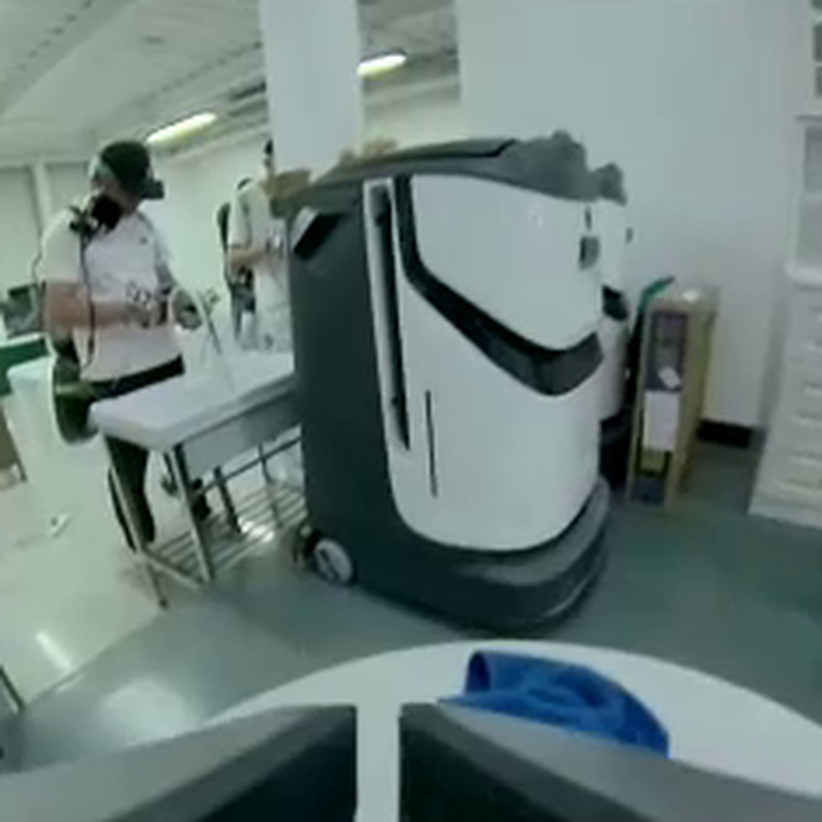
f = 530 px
**Question:** Compare the white machine near (438, 267) with the blue cloth near (547, 690): which one is closer to the camera?
**Answer:** the blue cloth

**Question:** Before I do anything, I need to know how wide the white machine near (438, 267) is. Measure in millimeters.
**Answer:** 660 mm

**Question:** Estimate how far the blue cloth near (547, 690) lies from the white machine near (438, 267) in the physical scene. Measure in millimeters.
**Answer:** 829 mm

